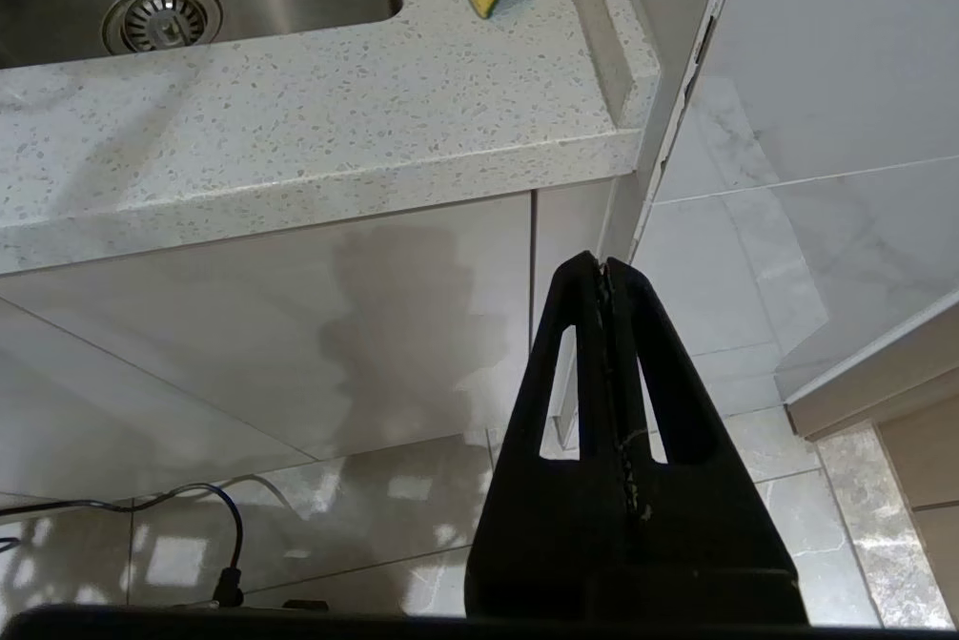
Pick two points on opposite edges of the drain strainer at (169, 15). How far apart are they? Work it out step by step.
Real size: about 11.4 cm
Opposite edges: (104, 23), (220, 10)
Apparent size = sqrt((220 - 104)^2 + (23 - 10)^2) = 117 px
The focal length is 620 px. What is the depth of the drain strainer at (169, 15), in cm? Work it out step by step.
Depth = focal length * real size / apparent size = 620 * 11.4 / 117 = 60.4 cm
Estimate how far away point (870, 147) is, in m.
0.382
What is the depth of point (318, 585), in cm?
117.3
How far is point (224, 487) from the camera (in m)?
1.205
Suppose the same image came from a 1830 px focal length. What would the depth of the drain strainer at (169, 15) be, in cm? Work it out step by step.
Depth = focal length * real size / apparent size = 1830 * 11.4 / 117 = 178.3 cm
